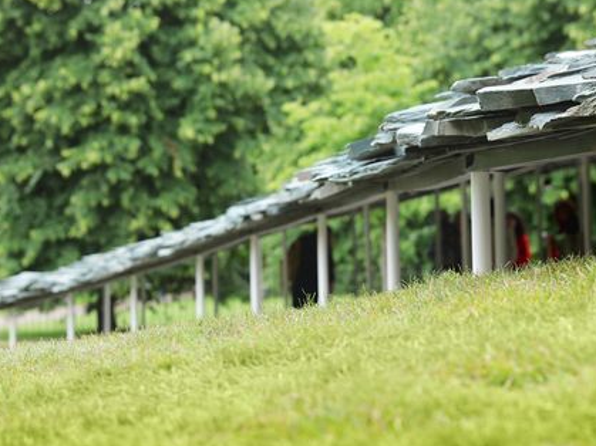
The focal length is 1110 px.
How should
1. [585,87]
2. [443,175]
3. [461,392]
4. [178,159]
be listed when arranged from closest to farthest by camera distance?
[461,392] < [585,87] < [443,175] < [178,159]

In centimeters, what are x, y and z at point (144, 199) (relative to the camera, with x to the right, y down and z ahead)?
(-330, -50, 2388)

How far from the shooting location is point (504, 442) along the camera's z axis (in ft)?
16.3

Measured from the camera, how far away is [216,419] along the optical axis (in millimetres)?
6015

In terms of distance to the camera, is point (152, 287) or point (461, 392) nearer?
point (461, 392)

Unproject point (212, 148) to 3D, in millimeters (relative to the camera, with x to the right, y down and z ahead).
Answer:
(-1933, -1691, 25190)

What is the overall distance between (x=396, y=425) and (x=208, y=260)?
851 inches

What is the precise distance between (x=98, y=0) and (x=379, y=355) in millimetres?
18705

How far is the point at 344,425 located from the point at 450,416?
0.51 m

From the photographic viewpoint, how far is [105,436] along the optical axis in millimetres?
6019

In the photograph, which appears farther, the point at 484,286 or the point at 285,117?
the point at 285,117

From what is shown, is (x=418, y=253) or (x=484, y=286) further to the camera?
(x=418, y=253)

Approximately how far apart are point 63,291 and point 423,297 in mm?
11592

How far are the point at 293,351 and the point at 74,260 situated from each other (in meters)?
18.1

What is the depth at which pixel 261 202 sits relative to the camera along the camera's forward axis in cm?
1551

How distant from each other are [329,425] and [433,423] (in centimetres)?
53

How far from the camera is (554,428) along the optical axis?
16.4ft

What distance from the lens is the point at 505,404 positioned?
5.39 meters

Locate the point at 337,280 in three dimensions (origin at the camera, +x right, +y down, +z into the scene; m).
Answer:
(1.08, 1.56, 30.23)

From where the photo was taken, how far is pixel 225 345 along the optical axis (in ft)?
25.9

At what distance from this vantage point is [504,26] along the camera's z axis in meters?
25.2

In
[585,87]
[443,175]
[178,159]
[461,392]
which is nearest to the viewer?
[461,392]

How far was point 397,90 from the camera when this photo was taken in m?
23.0
